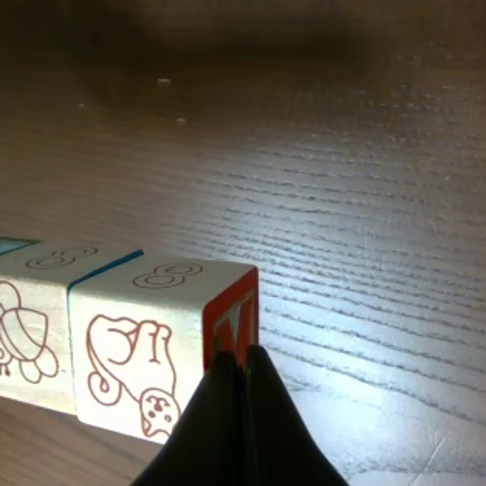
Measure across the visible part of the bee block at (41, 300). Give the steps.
Real span ~ 3.8 cm
Edges: (16, 398), (57, 242)
Span in the image = sqrt((57 - 16)**2 + (398 - 242)**2) = 161 px
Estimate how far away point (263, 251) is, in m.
0.209
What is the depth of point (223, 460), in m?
0.062
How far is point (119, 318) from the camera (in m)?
0.099
